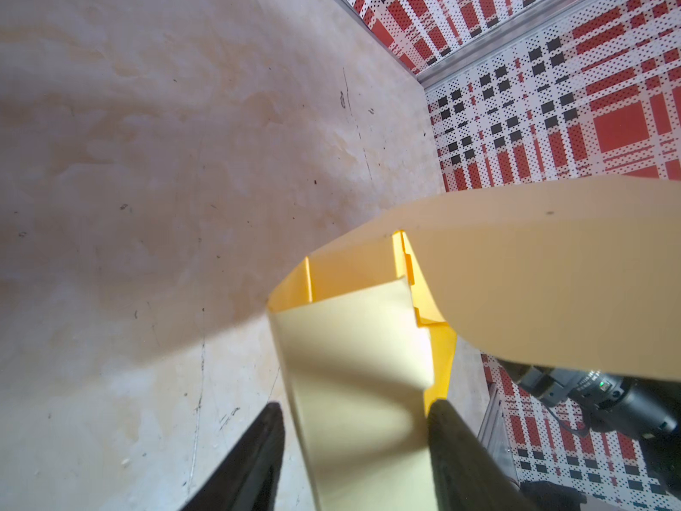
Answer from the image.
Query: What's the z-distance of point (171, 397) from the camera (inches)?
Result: about 6.8 inches
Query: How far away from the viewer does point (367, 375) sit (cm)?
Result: about 8.3 centimeters
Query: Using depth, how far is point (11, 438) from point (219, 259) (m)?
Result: about 0.116 meters
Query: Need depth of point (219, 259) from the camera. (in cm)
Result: about 20.9 centimeters
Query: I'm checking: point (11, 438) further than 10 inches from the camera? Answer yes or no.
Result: no
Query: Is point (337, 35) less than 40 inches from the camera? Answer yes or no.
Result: yes
